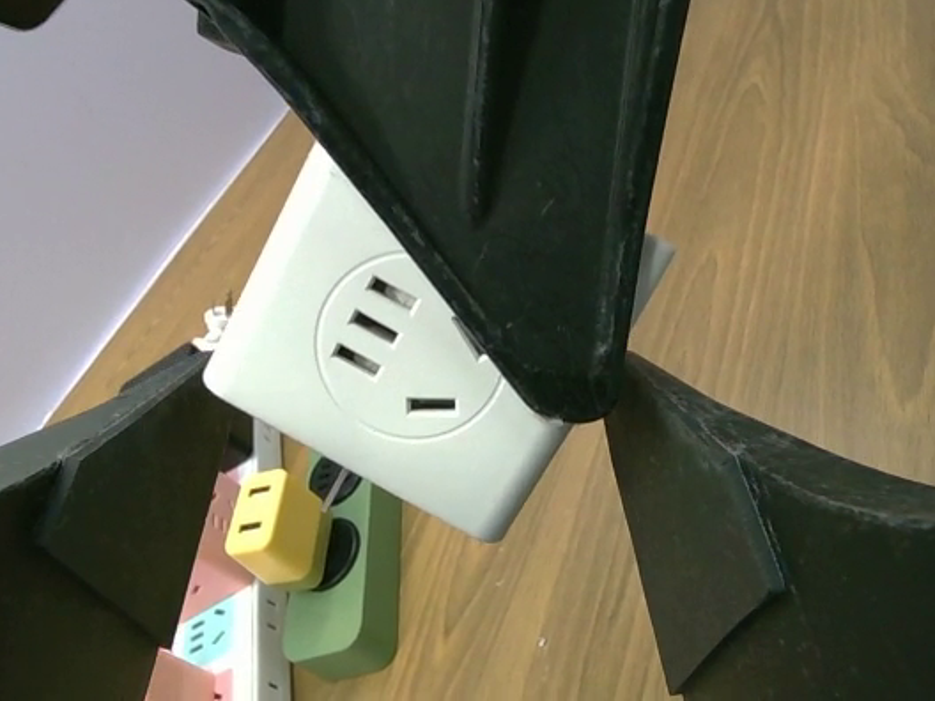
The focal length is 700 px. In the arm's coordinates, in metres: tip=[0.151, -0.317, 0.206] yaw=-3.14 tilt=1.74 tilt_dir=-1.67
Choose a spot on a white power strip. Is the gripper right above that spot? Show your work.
White power strip: pixel (342, 351)
Spot straight below the gripper: (417, 361)
Error right in the image ~ 0.004 m
Error up in the image ~ -0.024 m
Image right, in the arm's axes = (cos(yaw), sin(yaw)) = (cos(-3.14), sin(-3.14)) = (-1.000, -0.002)
Image up, in the arm's axes = (-sin(yaw), cos(yaw)) = (0.002, -1.000)
Move = error right * image right + error up * image up = 0.004 * (-1.000, -0.002) + (-0.024) * (0.002, -1.000) = (-0.004, 0.024) m
New position = tip + move = (0.151, -0.317) + (-0.004, 0.024) = (0.147, -0.293) m
Length of the move = sqrt((-0.004)**2 + 0.024**2) = 0.024 m
Lined up (within 0.02 m)? 0.024 >= 0.02, so no
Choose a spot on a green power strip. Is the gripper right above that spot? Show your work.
Green power strip: pixel (342, 625)
Spot straight below the gripper: (417, 361)
Error right in the image ~ -0.141 m
Error up in the image ~ 0.038 m (as if seen from straight overhead; perspective puts the point's pixel below the landing spot)
Image right, in the arm's axes = (cos(yaw), sin(yaw)) = (cos(-3.14), sin(-3.14)) = (-1.000, -0.002)
Image up, in the arm's axes = (-sin(yaw), cos(yaw)) = (0.002, -1.000)
Move = error right * image right + error up * image up = -0.141 * (-1.000, -0.002) + 0.038 * (0.002, -1.000) = (0.141, -0.038) m
New position = tip + move = (0.151, -0.317) + (0.141, -0.038) = (0.292, -0.355) m
Length of the move = sqrt(0.141**2 + (-0.038)**2) = 0.146 m
Lined up (within 0.02 m)? 0.146 >= 0.02, so no
